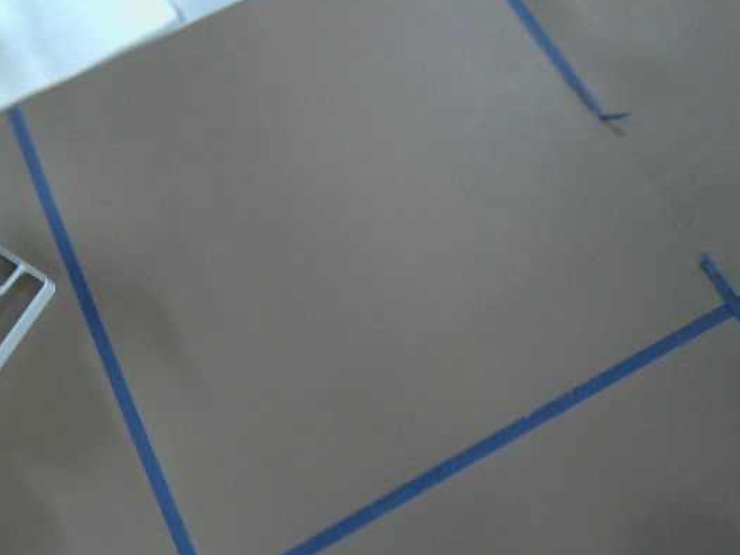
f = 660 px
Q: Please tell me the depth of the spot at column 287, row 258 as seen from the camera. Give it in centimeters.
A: 47.4 cm
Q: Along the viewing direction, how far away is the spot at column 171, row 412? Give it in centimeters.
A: 43.7 cm
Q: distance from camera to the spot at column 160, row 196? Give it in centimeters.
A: 48.9 cm
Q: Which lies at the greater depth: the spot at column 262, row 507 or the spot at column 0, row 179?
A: The spot at column 0, row 179
